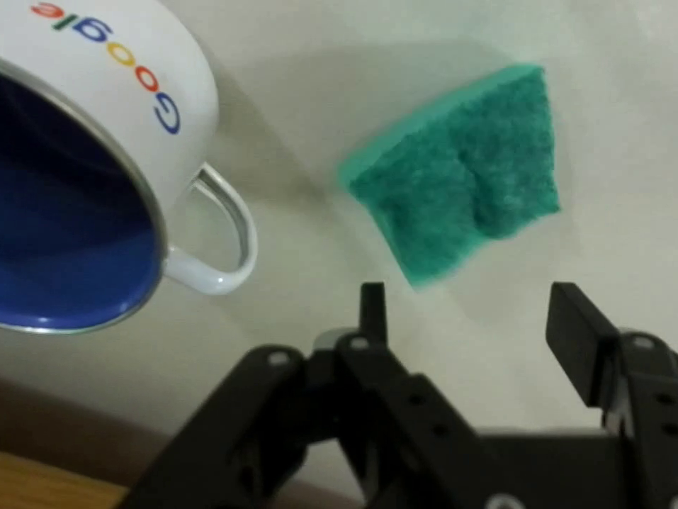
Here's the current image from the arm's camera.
Question: Using only one horizontal arrow key, which one, left or right, walks a crosshair from the white mug onto the green sponge?
Answer: right

Question: Along the camera's left-right direction, which way would the white mug have to move to get farther from the green sponge: right or left?
Answer: left

Question: Is it false that the white mug is closer to the camera than the green sponge?
Answer: no

Question: If the white mug and the green sponge were slid sideways until both sat on one line of sight from the camera, which would be hidden behind the other, the white mug or the green sponge?
Answer: the green sponge

